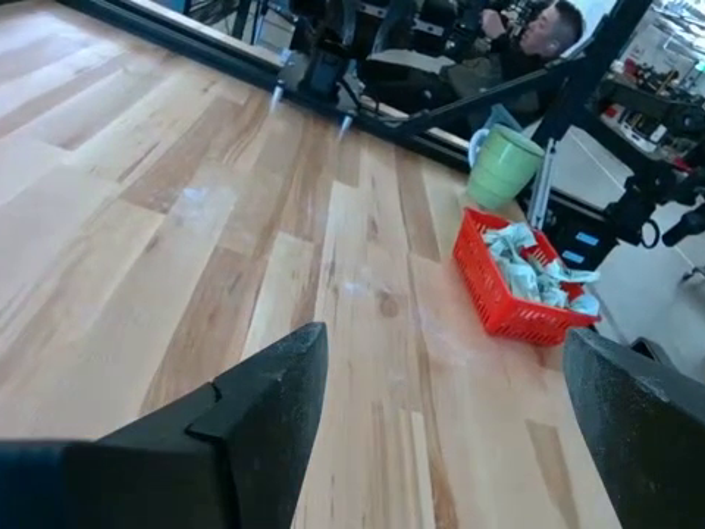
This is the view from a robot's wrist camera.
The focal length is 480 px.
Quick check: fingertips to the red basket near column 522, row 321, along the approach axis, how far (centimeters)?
roughly 30.4 cm
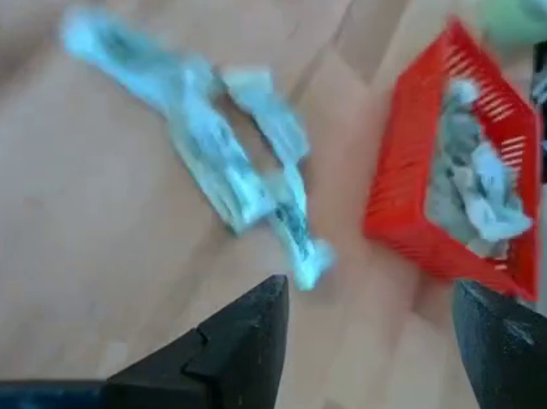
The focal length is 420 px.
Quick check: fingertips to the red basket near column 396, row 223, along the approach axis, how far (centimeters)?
roughly 11.0 cm
